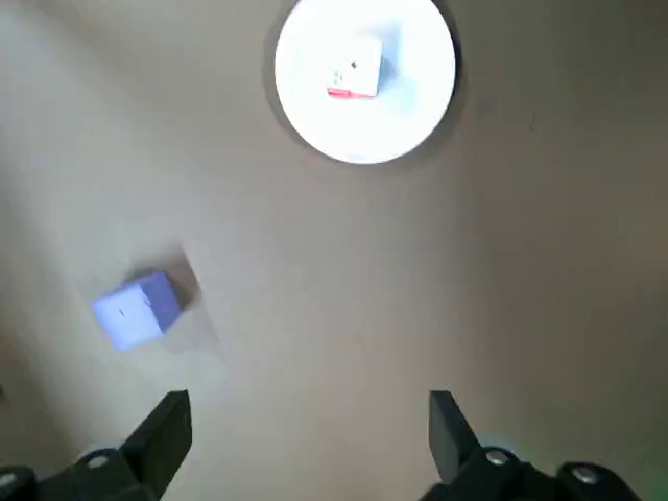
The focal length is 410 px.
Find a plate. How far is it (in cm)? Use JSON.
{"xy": [416, 115], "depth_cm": 42.5}
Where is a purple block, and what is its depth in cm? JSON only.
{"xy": [137, 307], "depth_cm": 42.3}
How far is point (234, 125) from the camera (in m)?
0.44
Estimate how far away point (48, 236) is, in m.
0.47
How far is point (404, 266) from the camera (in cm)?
47.7
